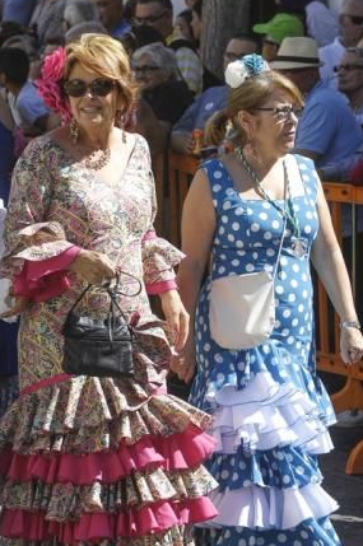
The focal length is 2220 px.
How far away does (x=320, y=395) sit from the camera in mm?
7370

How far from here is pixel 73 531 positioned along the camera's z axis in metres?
6.86

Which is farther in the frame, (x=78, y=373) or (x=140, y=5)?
(x=140, y=5)

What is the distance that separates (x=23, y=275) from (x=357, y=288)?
3.72 meters

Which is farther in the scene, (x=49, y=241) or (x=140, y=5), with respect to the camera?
(x=140, y=5)

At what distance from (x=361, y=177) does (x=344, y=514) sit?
203 centimetres

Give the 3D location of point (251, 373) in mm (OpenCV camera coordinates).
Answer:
(228, 327, 7229)

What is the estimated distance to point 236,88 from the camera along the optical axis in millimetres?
7355

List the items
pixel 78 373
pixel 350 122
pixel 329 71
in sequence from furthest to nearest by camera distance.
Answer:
pixel 329 71
pixel 350 122
pixel 78 373

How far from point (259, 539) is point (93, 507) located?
654mm

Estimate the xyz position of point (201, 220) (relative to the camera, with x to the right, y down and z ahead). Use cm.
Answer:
(7, -17, 729)

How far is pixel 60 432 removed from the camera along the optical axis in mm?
6847

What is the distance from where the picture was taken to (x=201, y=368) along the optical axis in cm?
739

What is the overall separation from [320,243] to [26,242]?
3.71ft

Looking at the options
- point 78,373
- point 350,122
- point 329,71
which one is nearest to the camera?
point 78,373

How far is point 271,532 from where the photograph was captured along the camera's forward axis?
7.16m

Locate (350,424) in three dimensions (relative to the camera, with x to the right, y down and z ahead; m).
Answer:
(0.82, 0.73, 10.74)

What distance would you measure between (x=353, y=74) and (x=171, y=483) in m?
5.71

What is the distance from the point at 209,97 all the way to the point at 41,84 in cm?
515

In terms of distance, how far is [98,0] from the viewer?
15340 mm

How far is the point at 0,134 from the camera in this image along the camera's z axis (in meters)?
10.1

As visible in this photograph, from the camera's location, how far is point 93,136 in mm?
7003

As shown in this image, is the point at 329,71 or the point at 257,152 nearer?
the point at 257,152
